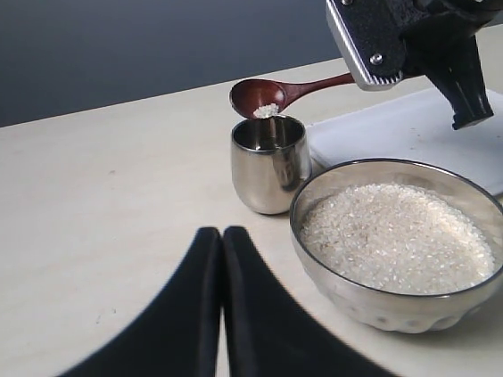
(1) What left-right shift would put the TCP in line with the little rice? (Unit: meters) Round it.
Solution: 0.05 m to the right
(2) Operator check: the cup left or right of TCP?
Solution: right
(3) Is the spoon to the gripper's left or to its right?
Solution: right
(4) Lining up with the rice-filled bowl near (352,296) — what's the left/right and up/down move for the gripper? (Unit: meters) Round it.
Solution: 0.08 m to the right, 0.11 m down
